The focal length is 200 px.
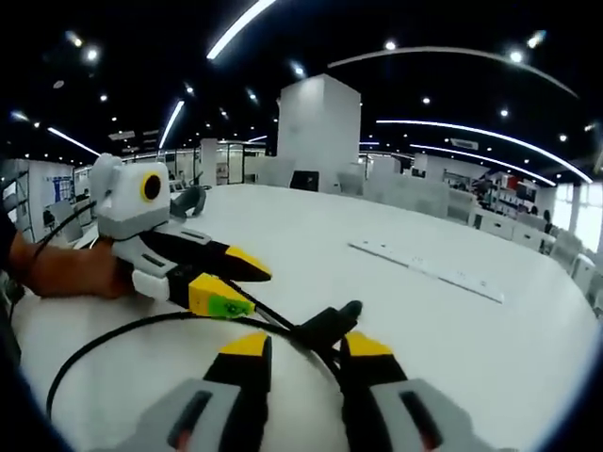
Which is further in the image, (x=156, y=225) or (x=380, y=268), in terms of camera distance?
(x=380, y=268)

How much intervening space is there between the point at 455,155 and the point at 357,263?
22.227ft

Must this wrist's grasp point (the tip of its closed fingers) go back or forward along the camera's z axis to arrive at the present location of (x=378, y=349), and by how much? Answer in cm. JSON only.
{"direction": "back", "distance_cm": 5.6}

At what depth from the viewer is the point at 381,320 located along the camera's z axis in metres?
0.170

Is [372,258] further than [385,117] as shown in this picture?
No

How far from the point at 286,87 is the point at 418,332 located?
145.48 inches

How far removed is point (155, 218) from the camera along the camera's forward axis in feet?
0.509

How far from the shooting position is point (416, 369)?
110mm

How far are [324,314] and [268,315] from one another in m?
0.053

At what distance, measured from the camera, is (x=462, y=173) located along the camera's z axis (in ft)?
14.585

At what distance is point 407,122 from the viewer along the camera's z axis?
390.5 cm

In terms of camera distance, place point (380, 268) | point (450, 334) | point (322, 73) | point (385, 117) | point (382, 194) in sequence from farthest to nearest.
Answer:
point (385, 117), point (322, 73), point (382, 194), point (380, 268), point (450, 334)

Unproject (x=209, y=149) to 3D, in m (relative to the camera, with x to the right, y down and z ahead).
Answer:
(-3.053, -2.935, 5.441)

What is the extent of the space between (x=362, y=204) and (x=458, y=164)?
6336 millimetres

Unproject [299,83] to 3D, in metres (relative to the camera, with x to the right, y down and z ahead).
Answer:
(-0.075, -2.527, 2.473)

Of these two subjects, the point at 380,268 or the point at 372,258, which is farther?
the point at 372,258

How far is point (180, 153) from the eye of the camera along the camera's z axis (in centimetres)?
504.3

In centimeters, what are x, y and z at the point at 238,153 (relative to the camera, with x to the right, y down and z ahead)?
(-213.8, -282.4, 586.1)

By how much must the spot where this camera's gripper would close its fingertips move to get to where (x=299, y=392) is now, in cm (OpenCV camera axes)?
(-1.4, 4.4, -2.6)

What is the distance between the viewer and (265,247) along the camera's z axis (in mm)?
334

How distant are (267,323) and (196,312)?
6.2cm

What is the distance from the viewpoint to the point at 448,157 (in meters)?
4.662

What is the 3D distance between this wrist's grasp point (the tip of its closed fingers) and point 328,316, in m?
0.052

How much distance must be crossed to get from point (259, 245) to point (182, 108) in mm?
5003

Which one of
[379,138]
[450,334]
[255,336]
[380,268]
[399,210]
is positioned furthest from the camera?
[379,138]

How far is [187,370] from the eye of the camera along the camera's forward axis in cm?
10.2

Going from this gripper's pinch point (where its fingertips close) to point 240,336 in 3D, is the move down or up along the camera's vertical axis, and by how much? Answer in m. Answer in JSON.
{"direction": "down", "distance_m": 0.026}
